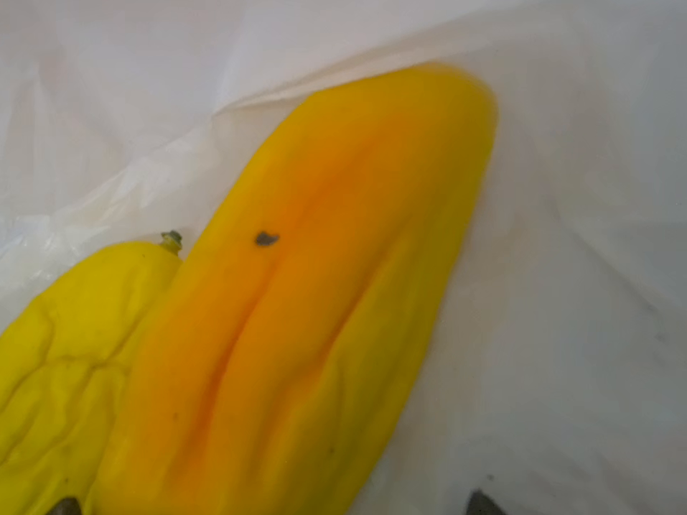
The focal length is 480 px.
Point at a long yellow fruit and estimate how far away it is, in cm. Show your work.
Pixel: (288, 332)
Opposite edges: (178, 275), (414, 379)
Apparent size = √((414 − 178)² + (379 − 275)²) = 258 px
Actual size ≈ 5.8 cm
Depth = focal length × actual size / apparent size = 480 × 5.8 / 258 = 10.8 cm
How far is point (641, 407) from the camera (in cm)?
9.6
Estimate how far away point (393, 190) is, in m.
0.110
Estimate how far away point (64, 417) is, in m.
0.113
